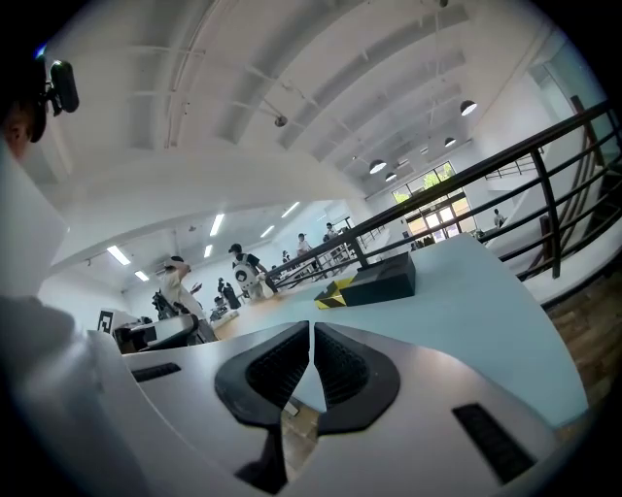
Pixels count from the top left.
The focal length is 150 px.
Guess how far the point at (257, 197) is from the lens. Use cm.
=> around 244.6 cm
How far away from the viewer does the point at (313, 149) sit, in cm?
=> around 385.9 cm
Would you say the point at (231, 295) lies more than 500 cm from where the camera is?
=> nope
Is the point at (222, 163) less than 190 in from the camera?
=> yep
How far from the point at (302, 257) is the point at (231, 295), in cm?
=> around 313.1 cm
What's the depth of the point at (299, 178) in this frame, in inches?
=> around 137.2 in
